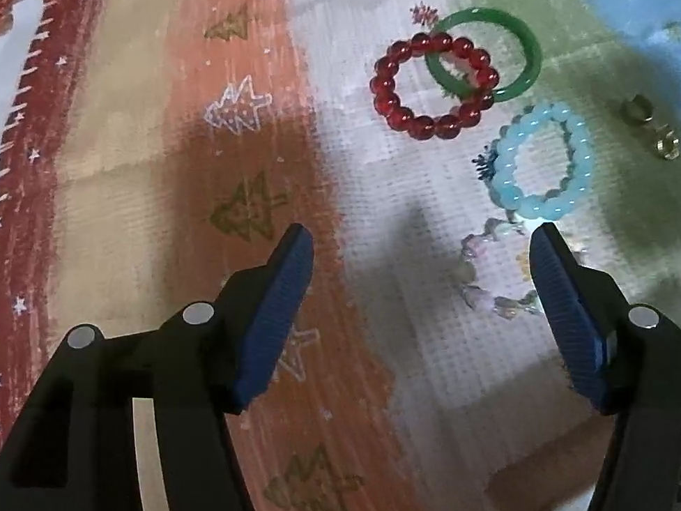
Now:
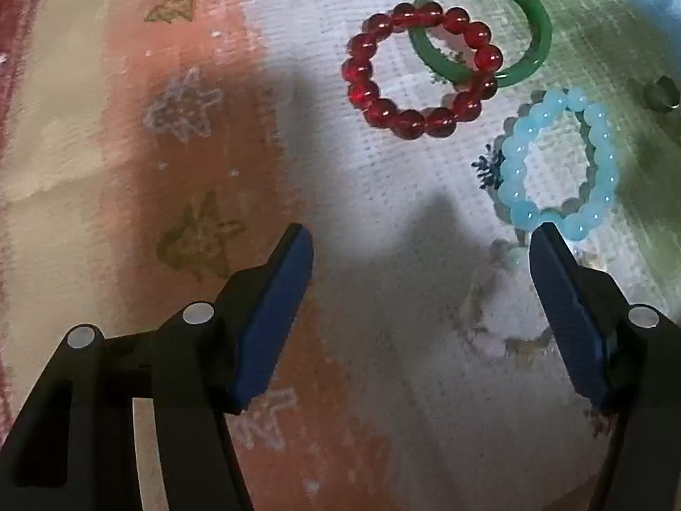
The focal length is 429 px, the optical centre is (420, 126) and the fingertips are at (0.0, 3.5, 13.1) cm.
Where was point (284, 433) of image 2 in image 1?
[306, 367]
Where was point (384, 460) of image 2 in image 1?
[389, 393]
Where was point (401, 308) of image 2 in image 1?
[409, 268]
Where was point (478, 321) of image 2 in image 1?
[472, 280]
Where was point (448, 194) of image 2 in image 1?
[452, 182]
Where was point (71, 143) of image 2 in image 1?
[133, 133]
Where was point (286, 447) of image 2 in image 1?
[306, 380]
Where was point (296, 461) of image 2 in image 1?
[314, 392]
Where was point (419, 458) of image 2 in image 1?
[419, 396]
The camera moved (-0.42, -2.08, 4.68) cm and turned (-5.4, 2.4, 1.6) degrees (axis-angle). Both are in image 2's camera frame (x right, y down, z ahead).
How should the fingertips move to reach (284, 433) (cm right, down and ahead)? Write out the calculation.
Same point in image 1: (306, 367)
Lens distortion: too large to triangulate
Depth by eye ≈ 12.2 cm
Right of the camera ≈ -5.0 cm
Down from the camera ≈ 11.3 cm
Offset = (right, down, depth) - fingertips = (-5.0, 11.3, 12.2) - (0.0, 3.5, 13.1) = (-5.0, 7.8, -0.9) cm
Is that point where the fingertips would close? no
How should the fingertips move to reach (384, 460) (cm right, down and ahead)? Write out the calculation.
Same point in image 1: (389, 393)
Lens distortion: too large to triangulate
Depth by eye ≈ 12.0 cm
Right of the camera ≈ -1.3 cm
Down from the camera ≈ 12.0 cm
Offset = (right, down, depth) - fingertips = (-1.3, 12.0, 12.0) - (0.0, 3.5, 13.1) = (-1.3, 8.5, -1.1) cm
Is that point where the fingertips would close? no
